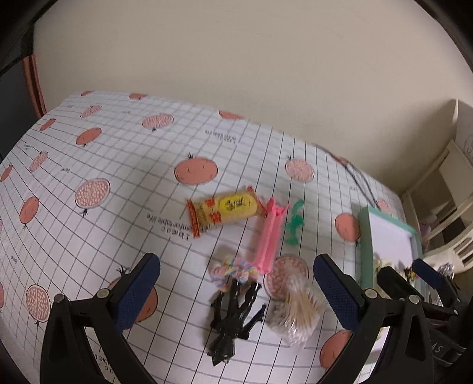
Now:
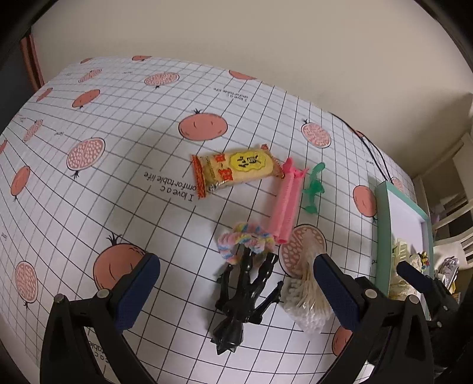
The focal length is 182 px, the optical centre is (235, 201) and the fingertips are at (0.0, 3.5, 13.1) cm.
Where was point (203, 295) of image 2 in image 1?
[200, 317]
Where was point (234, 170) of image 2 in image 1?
[223, 213]
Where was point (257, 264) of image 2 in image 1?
[243, 291]
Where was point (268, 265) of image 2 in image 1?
[252, 292]
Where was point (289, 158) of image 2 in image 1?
[272, 198]
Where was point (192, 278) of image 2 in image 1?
[190, 303]
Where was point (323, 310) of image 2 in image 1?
[304, 327]
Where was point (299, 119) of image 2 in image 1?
[283, 157]
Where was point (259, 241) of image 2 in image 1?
[243, 273]
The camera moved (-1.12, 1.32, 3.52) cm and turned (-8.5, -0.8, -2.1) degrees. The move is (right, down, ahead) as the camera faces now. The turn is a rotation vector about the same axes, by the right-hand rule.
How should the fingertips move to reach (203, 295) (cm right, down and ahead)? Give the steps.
In image 1: (200, 317)
Lens distortion: too large to triangulate
Estimated depth: about 15.1 cm
Right of the camera: about -2.9 cm
Down from the camera: about 8.8 cm
Offset = (right, down, depth) - fingertips = (-2.9, 8.8, 15.1) - (0.0, 3.5, 13.1) = (-2.9, 5.3, 2.0) cm
Between the fingers? no
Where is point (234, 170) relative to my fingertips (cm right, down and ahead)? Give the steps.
In image 1: (223, 213)
Lens distortion: small
With the camera's turn undone = (223, 213) rotated by (8.5, 0.8, 2.1) degrees = (226, 186)
Shift in y = 186 - 170 = 16 px
Pixels from centre = 186 - 201 = -15 px
Depth = (focal length * move down - pixels from centre * move ahead) / shift = (182 * 1.32 - (-15) * 3.52) / 16 = (240.24 - (-52.8)) / 16 = 293.04 / 16 = 18.3 cm
Right of the camera = (x - centre x) * depth / focal length = (234 - 235) * 18.3 / 182 = -0.1 cm
Down from the camera = (y - centre y) * depth / focal length = (170 - 201) * 18.3 / 182 = -3.1 cm
Offset = (right, down, depth) - fingertips = (-0.1, -3.1, 18.3) - (0.0, 3.5, 13.1) = (-0.1, -6.6, 5.2) cm
Between the fingers? no
